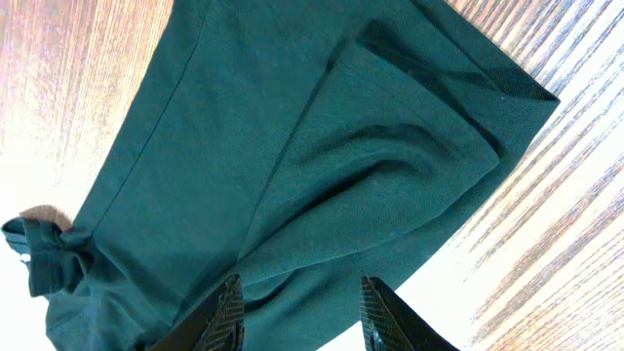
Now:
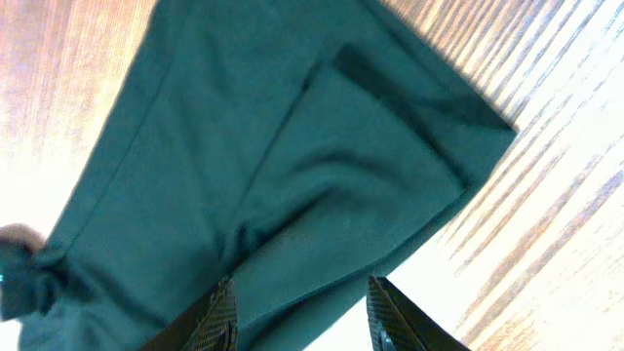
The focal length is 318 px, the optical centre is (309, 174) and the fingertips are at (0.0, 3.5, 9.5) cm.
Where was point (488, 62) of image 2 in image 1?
[525, 43]
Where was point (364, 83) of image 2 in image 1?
[390, 58]
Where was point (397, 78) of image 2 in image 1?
[426, 53]
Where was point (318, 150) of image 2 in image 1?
[346, 127]
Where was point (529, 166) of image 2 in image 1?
[560, 156]
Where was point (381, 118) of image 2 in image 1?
[410, 91]
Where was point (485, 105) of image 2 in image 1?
[524, 78]
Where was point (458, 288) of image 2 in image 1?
[479, 278]
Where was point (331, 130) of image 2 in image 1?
[358, 106]
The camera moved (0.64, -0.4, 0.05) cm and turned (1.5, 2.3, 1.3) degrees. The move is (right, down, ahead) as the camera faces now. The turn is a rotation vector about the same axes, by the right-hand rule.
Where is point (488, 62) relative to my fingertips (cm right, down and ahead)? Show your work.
Same point in image 1: (525, 43)
Lens distortion: small, but the parallax is too slight for a reliable depth
Depth by eye: about 17.9 cm
Right of the camera: about 10.3 cm
Down from the camera: about -6.4 cm
From the fingertips = (right, down, depth) - fingertips = (10.3, -6.4, 17.9) - (0.0, 3.5, 9.5) = (10.3, -9.9, 8.4) cm
Between the fingers? no
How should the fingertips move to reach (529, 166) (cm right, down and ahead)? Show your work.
Same point in image 1: (560, 156)
Lens distortion: small
Corrected for the turn = (560, 156) rotated by (-1.5, -2.3, -1.3) degrees = (539, 159)
Disparity in x = 539 - 529 = 10 px
Pixels from centre = 539 - 309 = 230 px
Depth = (focal length * move right - pixels from centre * move ahead) / disparity = (318 * 0.64 - 230 * 0.05) / 10 = (203.52 - 11.5) / 10 = 192.02 / 10 = 19.2 cm
Right of the camera: about 13.5 cm
Down from the camera: about -0.5 cm
From the fingertips = (right, down, depth) - fingertips = (13.5, -0.5, 19.2) - (0.0, 3.5, 9.5) = (13.5, -4.0, 9.7) cm
Between the fingers? no
